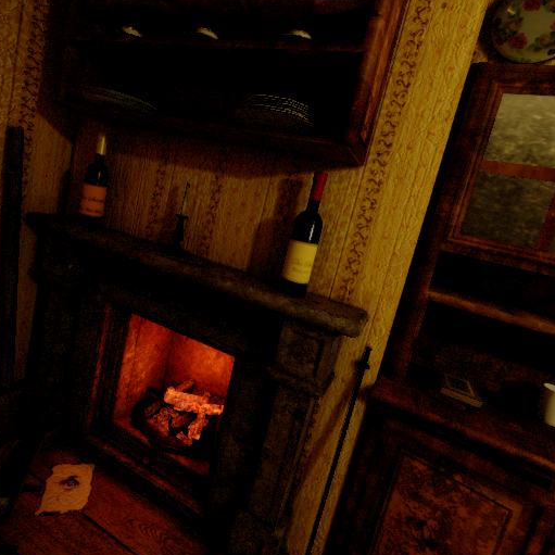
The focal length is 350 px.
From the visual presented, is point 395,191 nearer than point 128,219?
Yes

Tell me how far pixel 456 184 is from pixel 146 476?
1.97 m

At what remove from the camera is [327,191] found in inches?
54.6

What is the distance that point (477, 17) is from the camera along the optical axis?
116 centimetres

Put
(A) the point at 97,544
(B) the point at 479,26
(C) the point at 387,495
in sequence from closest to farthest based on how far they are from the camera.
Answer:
(B) the point at 479,26
(C) the point at 387,495
(A) the point at 97,544

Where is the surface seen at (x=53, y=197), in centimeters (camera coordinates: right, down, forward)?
(-124, -45, 184)

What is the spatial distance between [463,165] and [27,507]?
7.64 feet

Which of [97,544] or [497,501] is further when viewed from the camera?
[97,544]

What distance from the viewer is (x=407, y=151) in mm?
1272

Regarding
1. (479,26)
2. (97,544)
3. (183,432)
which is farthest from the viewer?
(183,432)

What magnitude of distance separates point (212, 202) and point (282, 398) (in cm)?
90

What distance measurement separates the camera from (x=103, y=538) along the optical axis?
1534 mm

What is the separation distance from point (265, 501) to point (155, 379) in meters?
1.16

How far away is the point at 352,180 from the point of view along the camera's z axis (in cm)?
135

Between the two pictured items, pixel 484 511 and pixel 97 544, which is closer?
pixel 484 511

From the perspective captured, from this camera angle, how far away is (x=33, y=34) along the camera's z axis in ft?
4.92

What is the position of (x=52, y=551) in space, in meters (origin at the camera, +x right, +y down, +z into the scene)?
(-0.91, 1.10, 1.43)

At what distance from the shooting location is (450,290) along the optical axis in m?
1.64

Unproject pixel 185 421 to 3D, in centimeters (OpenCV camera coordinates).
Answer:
(-53, 82, 203)

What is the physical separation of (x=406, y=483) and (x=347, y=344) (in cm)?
53

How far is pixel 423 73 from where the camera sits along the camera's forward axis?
123 cm

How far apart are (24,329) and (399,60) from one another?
2.28 meters

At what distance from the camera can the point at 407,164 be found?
1277 millimetres
